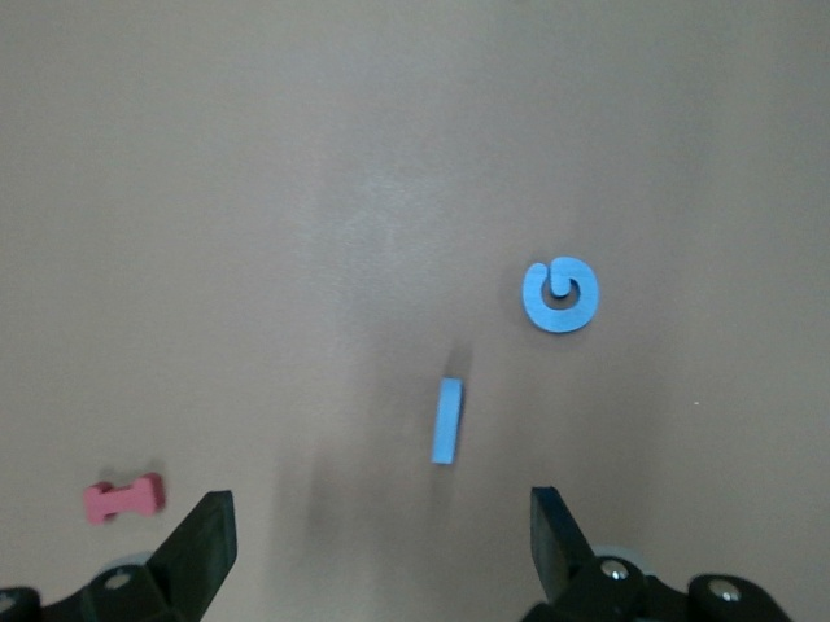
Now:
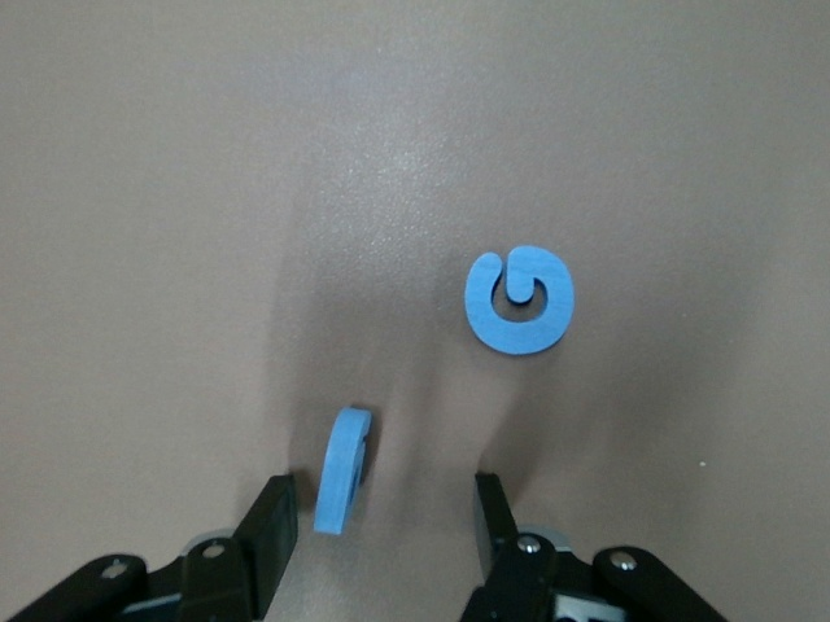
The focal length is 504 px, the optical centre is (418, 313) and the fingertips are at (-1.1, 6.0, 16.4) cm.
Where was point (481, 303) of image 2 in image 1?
[534, 298]
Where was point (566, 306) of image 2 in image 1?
[593, 297]
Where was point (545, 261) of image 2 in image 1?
[576, 266]
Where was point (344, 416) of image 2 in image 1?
[443, 380]
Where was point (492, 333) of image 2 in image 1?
[543, 318]
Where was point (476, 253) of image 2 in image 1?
[528, 263]
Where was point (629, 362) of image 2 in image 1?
[639, 333]
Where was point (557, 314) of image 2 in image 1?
[587, 302]
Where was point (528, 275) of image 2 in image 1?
[565, 277]
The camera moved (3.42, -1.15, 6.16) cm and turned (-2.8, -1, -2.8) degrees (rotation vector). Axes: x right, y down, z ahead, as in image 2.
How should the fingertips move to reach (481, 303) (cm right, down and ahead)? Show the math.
In image 1: (534, 298)
Lens distortion: small
With the camera's turn undone = (534, 298) rotated by (2.8, 1, 2.8) degrees = (545, 279)
Parallax in x = 545 - 481 = 64 px
Pixels from centre = 545 - 418 = 127 px
Depth = (focal length * move right - pixels from centre * move ahead) / parallax = (504 * 3.42 - 127 * 6.16) / 64 = (1723.68 - 782.32) / 64 = 941.36 / 64 = 14.7 cm
Right of the camera = (x - centre x) * depth / focal length = (481 - 418) * 14.7 / 504 = 1.8 cm
Down from the camera = (y - centre y) * depth / focal length = (303 - 313) * 14.7 / 504 = -0.3 cm
From the fingertips = (right, down, depth) - fingertips = (1.8, -0.3, 14.7) - (-1.1, 6.0, 16.4) = (2.9, -6.3, -1.7) cm
If I closed now, would that point be between the fingertips? no
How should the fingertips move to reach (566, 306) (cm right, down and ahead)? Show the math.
In image 1: (593, 297)
Lens distortion: small
With the camera's turn undone = (593, 297) rotated by (2.8, 1, 2.8) degrees = (605, 281)
Parallax in x = 605 - 566 = 39 px
Pixels from centre = 605 - 418 = 187 px
Depth = (focal length * move right - pixels from centre * move ahead) / parallax = (504 * 3.42 - 187 * 6.16) / 39 = (1723.68 - 1151.92) / 39 = 571.76 / 39 = 14.7 cm
Right of the camera = (x - centre x) * depth / focal length = (566 - 418) * 14.7 / 504 = 4.3 cm
Down from the camera = (y - centre y) * depth / focal length = (306 - 313) * 14.7 / 504 = -0.2 cm
From the fingertips = (right, down, depth) - fingertips = (4.3, -0.2, 14.7) - (-1.1, 6.0, 16.4) = (5.4, -6.2, -1.7) cm
If I closed now, would that point be between the fingertips? no
